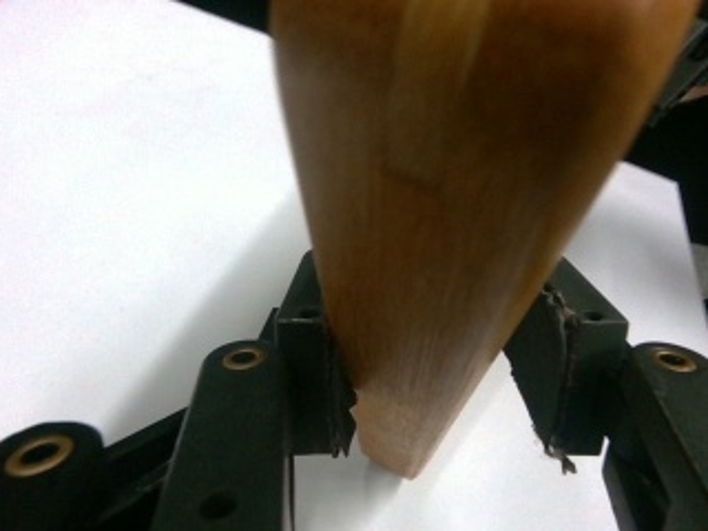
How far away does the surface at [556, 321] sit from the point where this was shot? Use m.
0.07
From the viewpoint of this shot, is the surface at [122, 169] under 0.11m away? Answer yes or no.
no
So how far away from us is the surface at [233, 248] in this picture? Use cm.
23
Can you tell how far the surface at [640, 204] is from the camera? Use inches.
13
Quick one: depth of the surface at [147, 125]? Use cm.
29
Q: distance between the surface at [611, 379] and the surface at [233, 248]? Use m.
0.19
